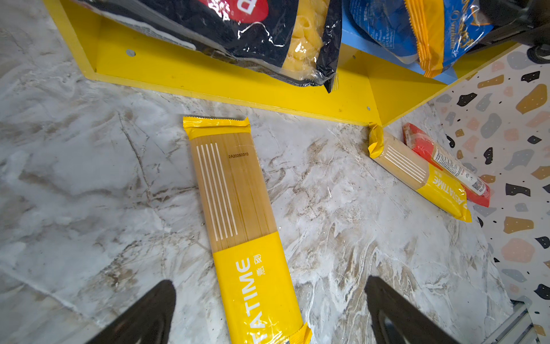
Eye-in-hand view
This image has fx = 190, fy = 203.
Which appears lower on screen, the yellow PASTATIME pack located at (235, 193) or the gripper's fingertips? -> the gripper's fingertips
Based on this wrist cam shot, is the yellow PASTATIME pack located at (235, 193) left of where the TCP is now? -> yes
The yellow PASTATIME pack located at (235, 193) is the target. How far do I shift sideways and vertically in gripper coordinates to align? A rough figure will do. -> left by 4 cm / down by 3 cm
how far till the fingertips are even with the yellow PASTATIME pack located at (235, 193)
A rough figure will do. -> around 15 cm
